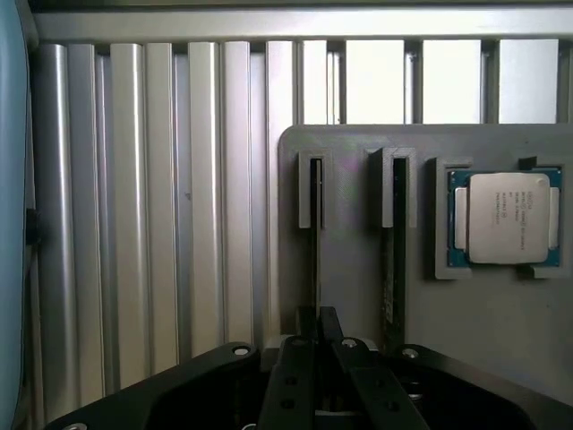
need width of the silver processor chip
Probably around 0.038 m.

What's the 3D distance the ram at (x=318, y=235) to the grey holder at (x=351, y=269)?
That's roughly 0.030 m.

